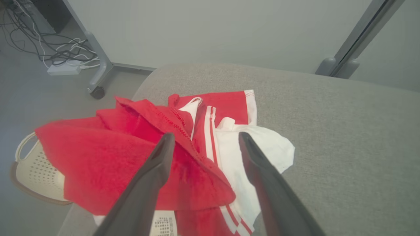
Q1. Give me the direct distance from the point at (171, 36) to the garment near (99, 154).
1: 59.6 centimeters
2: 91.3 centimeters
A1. 1

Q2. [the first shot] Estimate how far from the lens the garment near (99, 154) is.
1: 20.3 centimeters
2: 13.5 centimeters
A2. 2

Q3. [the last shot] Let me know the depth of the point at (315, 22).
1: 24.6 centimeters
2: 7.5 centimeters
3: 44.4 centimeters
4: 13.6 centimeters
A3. 3

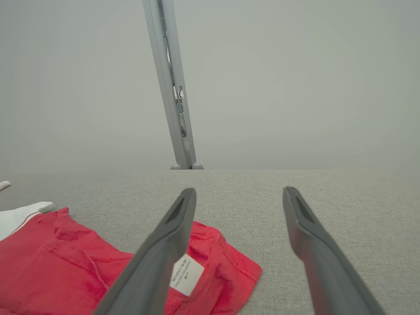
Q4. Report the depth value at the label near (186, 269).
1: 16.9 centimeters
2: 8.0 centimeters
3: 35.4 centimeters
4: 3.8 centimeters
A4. 1

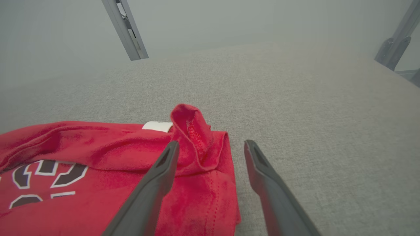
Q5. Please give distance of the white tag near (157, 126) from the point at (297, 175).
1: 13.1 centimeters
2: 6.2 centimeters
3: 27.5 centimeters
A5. 1

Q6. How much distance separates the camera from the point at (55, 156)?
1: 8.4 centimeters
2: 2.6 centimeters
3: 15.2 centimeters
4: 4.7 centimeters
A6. 3

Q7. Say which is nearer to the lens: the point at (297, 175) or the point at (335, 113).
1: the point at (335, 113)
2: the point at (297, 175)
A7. 2

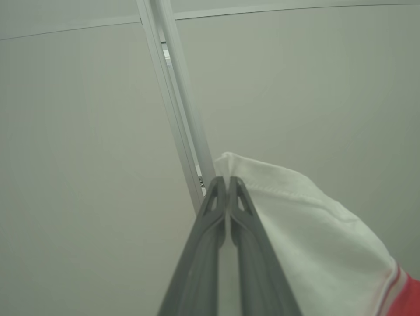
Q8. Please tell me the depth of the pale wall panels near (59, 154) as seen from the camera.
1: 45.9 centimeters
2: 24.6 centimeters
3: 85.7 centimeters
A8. 1

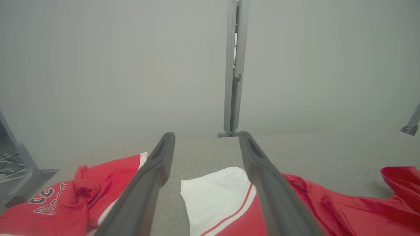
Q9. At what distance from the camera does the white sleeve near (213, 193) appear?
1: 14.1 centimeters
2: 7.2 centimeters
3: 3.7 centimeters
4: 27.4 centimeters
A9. 4

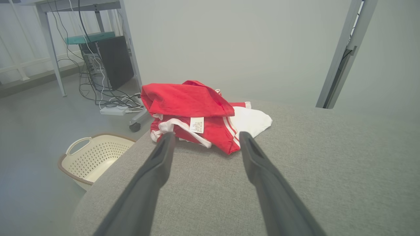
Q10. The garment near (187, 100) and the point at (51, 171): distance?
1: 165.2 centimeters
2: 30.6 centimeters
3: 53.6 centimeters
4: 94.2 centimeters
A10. 4

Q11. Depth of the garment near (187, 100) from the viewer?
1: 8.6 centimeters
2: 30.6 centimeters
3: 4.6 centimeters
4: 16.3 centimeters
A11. 2

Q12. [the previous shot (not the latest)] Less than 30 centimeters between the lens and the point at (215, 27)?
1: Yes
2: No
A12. 2

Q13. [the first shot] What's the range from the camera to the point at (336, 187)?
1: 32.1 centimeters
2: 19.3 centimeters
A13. 2

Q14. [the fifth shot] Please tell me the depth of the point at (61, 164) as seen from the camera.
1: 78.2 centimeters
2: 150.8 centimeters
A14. 1

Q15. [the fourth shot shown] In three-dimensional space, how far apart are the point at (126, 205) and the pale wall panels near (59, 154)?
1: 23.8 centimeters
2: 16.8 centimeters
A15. 2

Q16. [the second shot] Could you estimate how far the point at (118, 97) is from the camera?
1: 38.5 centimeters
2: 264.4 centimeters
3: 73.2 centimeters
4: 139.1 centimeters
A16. 3

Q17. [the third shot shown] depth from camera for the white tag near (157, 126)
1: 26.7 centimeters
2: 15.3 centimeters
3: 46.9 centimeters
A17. 2

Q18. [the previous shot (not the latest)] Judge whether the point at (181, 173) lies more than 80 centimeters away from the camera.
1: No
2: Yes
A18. 1

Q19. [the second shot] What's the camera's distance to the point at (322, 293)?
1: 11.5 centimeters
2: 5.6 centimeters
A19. 2

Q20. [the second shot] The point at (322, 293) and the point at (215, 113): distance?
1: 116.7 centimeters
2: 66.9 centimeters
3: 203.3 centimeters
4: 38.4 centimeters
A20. 2

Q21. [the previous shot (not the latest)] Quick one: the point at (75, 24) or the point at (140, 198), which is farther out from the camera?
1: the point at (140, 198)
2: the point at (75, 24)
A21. 2

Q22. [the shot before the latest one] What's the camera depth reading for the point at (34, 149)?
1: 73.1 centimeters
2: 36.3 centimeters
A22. 1

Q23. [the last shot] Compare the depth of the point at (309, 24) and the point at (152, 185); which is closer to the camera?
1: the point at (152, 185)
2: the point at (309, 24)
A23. 1

